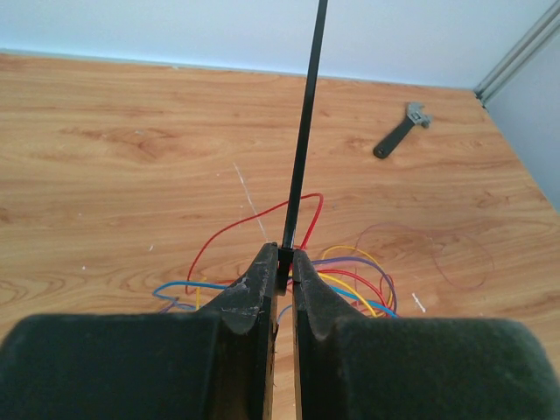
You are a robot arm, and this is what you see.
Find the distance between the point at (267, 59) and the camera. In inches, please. About 22.7 in.
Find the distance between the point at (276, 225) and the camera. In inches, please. About 16.6 in.
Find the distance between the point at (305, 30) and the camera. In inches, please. About 21.6 in.
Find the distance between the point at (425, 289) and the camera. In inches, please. About 17.2 in.
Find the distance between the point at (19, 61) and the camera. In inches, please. About 17.1 in.
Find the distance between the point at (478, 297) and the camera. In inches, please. About 17.9 in.
